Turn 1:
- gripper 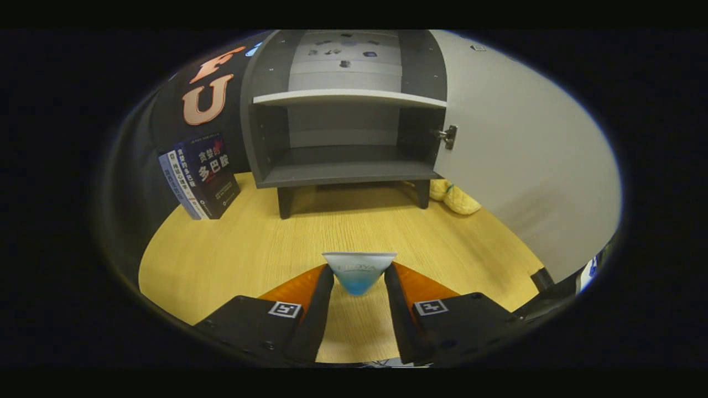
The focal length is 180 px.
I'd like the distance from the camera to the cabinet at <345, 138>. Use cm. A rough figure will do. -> 62 cm
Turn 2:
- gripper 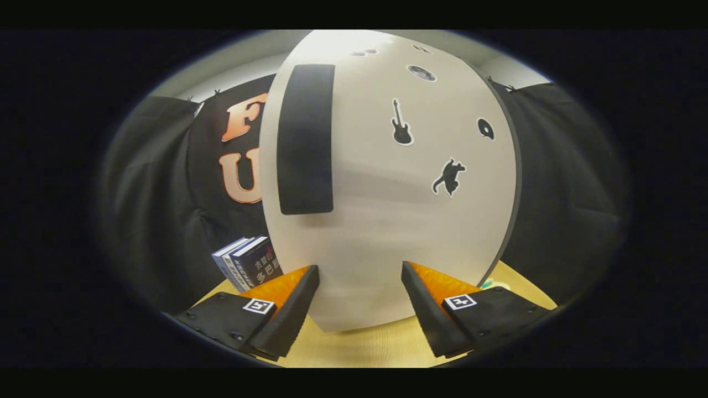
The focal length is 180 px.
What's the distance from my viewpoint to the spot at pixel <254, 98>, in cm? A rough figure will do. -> 58 cm
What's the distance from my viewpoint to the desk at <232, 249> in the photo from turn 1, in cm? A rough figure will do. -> 30 cm
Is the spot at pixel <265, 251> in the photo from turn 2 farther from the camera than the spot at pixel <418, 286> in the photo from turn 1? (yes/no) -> yes
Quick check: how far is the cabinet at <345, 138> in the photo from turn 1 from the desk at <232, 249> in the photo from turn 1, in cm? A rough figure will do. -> 55 cm
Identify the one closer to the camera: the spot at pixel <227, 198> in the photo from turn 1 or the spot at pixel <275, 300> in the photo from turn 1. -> the spot at pixel <275, 300> in the photo from turn 1
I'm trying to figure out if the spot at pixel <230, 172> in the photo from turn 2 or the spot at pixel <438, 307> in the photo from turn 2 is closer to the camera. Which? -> the spot at pixel <438, 307> in the photo from turn 2
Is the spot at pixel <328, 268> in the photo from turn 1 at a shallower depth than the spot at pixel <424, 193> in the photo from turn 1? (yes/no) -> yes
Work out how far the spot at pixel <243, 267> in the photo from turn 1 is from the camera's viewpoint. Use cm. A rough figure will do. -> 27 cm
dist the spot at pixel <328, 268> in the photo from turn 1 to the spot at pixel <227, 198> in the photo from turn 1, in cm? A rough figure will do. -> 46 cm
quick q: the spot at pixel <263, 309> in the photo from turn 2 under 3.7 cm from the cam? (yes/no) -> no
